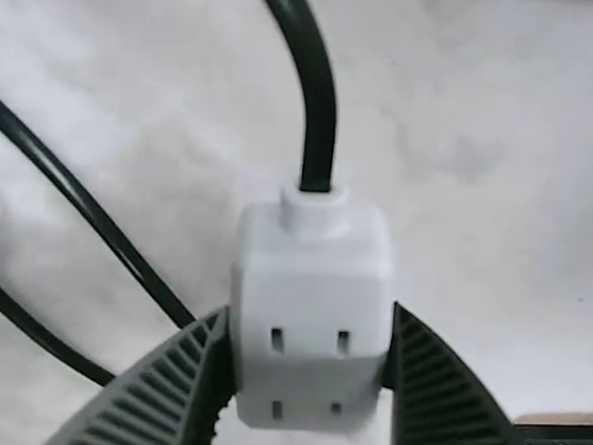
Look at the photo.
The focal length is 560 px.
Of the outlet socket near (311, 280) and pixel (503, 348), the one farther from the camera is pixel (503, 348).
From the lens, the bench near (525, 114) is about 14 centimetres away.
In this image, the depth of pixel (544, 441) is roughly 22 centimetres.
